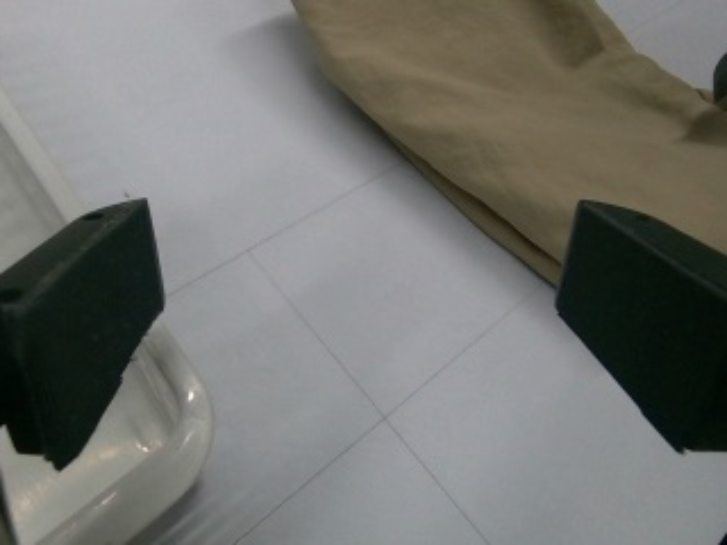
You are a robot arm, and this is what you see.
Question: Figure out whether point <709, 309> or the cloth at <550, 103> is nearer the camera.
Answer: It looks like point <709, 309> is nearer.

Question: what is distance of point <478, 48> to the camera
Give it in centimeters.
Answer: That's 25 centimeters.

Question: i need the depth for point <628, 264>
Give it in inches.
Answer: About 3 inches.

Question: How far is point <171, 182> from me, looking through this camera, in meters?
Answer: It's roughly 0.22 meters from the lens.

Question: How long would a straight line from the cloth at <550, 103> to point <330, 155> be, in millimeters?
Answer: ~116 millimeters

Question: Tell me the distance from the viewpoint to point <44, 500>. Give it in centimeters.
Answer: Approximately 15 centimeters.

